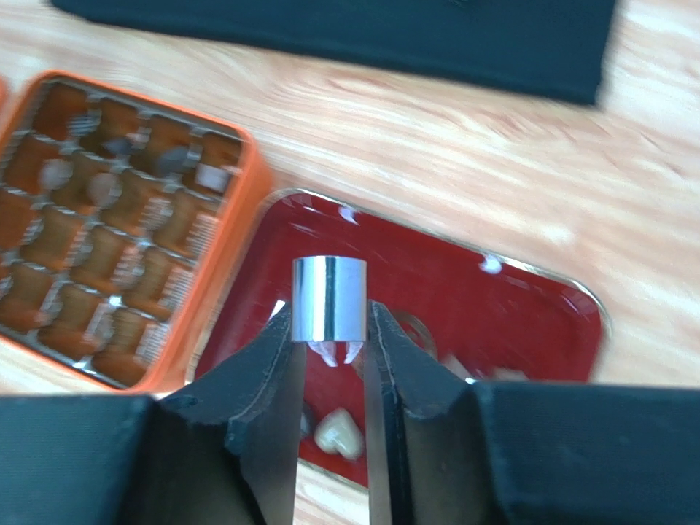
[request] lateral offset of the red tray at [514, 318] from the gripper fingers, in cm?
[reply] Best guess: 12 cm right.
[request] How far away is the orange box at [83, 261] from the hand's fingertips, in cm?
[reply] Roughly 24 cm.
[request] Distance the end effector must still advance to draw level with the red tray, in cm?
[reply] 9 cm from the fingertips.
